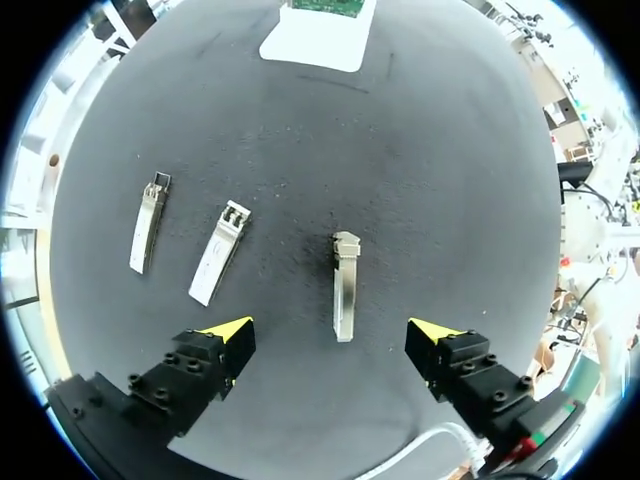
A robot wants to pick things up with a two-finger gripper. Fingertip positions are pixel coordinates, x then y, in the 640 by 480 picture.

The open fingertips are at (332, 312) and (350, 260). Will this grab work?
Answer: No

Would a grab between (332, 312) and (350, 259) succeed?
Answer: No

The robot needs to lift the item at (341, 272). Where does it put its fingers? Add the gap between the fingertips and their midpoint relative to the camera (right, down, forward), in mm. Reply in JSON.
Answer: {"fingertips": [[313, 284], [368, 288]], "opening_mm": 31, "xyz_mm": [6, 23, 114]}

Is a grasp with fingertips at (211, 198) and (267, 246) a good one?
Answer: Yes

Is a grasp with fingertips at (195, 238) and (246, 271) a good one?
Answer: Yes

